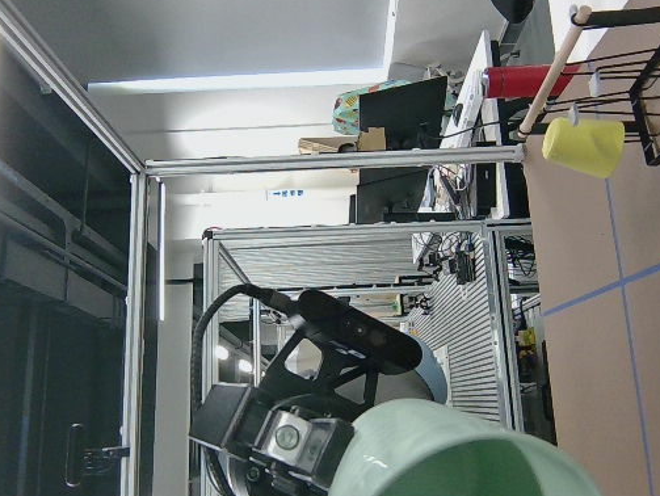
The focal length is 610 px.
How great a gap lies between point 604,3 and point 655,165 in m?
0.506

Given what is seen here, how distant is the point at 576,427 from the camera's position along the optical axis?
1.194 meters

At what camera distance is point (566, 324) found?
122.5 cm

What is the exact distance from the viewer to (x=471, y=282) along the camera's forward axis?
220.7cm

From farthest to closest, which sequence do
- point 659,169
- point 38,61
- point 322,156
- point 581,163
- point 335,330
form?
1. point 322,156
2. point 38,61
3. point 659,169
4. point 581,163
5. point 335,330

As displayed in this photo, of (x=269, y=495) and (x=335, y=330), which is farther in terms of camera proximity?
(x=335, y=330)

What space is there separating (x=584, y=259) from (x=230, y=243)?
1488 millimetres

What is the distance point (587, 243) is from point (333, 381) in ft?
2.826

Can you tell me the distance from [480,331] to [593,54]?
1.227m

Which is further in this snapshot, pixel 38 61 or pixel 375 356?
pixel 38 61

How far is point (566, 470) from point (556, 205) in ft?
3.792

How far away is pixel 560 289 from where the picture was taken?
124.1 centimetres

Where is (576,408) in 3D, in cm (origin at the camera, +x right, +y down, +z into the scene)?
(48.5, 31.6, 118.9)

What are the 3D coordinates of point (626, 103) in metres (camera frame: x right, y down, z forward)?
(0.454, -0.222, 0.937)

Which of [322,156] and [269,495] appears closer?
[269,495]

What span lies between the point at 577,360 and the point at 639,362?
0.245 meters

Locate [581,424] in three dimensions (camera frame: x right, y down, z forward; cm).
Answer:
(48.4, 34.0, 116.3)

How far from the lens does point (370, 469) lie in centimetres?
17.4

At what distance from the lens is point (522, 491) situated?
0.667 feet

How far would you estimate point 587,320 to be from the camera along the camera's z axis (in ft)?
3.671

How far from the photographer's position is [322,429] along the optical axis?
0.735 ft

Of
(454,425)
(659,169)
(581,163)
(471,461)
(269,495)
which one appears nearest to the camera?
(454,425)

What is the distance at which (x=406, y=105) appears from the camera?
2.313 meters
